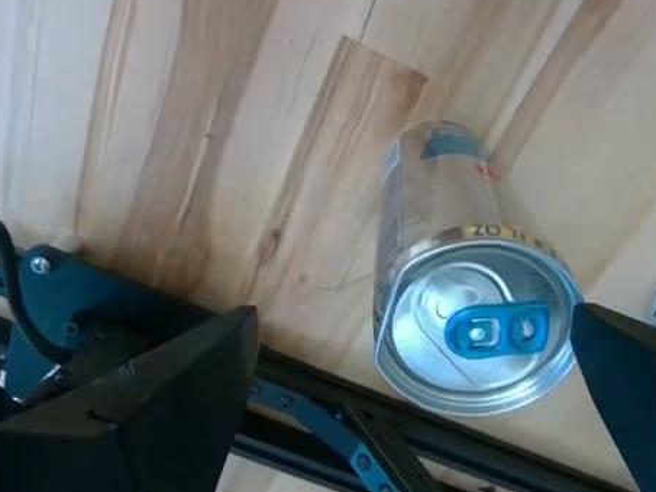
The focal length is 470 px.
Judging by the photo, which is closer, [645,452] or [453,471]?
[645,452]

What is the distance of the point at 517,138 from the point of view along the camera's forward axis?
21.8 centimetres

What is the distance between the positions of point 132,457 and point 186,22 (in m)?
0.205

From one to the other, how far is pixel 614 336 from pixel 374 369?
0.689 ft

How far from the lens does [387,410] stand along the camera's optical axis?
0.283 m

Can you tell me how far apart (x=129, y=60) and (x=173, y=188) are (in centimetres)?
6.4

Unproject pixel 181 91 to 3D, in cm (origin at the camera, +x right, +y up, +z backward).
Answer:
(-6.9, 7.4, -23.2)

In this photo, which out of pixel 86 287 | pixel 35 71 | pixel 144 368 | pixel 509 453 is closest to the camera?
pixel 144 368

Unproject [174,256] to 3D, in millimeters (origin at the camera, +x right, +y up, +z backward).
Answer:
(-84, -6, -270)

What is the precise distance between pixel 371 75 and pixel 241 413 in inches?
6.57

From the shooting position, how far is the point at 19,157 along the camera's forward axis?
257 millimetres

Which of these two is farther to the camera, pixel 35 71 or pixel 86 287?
pixel 86 287

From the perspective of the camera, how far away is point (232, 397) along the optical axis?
0.094 meters

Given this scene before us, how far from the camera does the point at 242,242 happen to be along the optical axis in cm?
26.1

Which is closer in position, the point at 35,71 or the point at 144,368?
the point at 144,368

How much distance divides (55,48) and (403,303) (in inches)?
8.51

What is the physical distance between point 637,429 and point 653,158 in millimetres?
184

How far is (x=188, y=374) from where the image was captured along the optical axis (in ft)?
0.254

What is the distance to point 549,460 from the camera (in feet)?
0.969

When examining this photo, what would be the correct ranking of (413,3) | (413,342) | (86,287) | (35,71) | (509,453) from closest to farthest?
(413,342) < (413,3) < (35,71) < (86,287) < (509,453)

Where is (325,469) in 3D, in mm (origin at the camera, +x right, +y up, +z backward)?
(-1, -138, -291)

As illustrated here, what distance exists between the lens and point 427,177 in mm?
144

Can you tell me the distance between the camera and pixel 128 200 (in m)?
0.259
